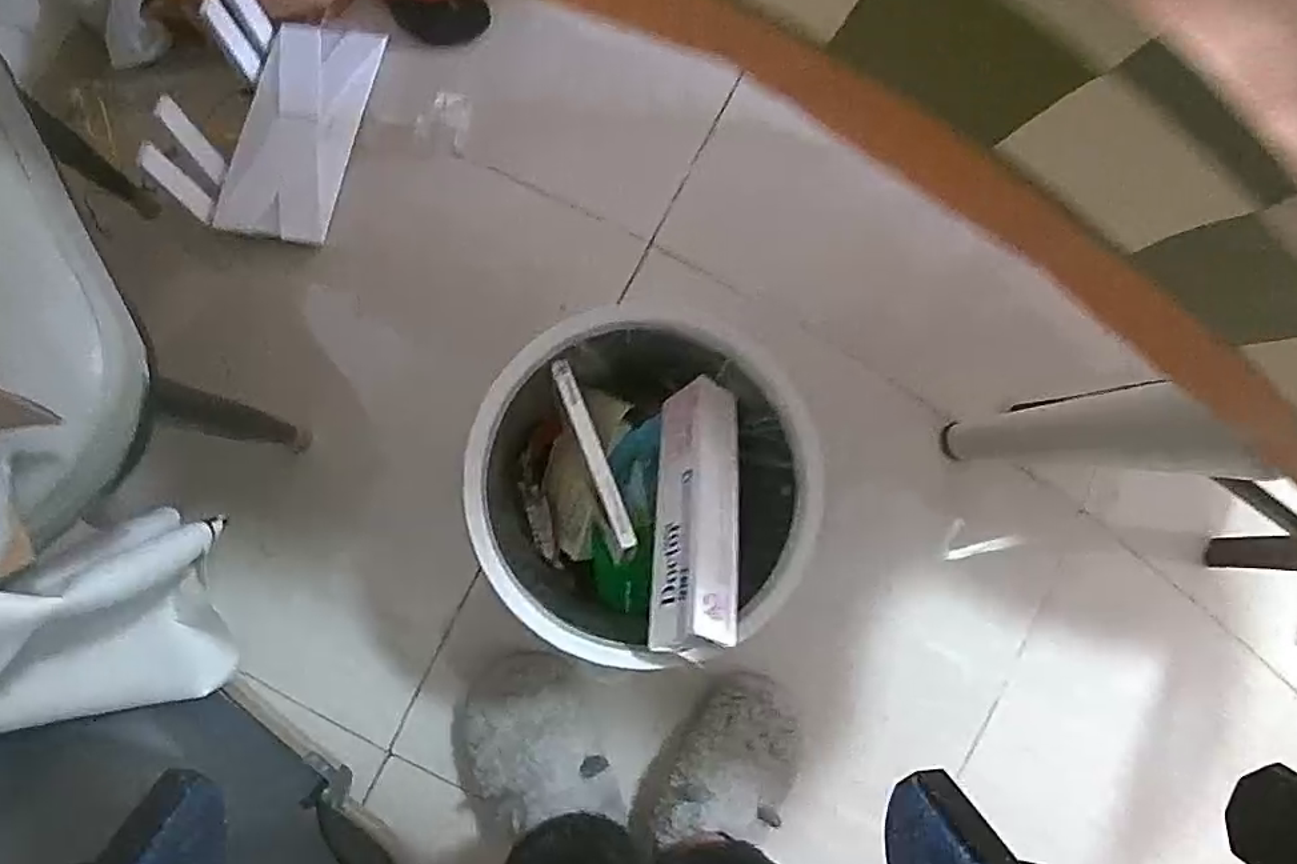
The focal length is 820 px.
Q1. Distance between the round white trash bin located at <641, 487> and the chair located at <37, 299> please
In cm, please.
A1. My estimate is 43.4 cm.

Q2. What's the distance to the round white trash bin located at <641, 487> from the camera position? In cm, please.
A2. It's roughly 61.3 cm from the lens.

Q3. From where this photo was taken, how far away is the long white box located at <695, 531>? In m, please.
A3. Maybe 0.543 m.

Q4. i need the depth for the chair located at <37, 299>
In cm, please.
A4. It's roughly 37.1 cm from the lens.

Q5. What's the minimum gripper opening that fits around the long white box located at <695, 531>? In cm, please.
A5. I'd estimate 5.9 cm.

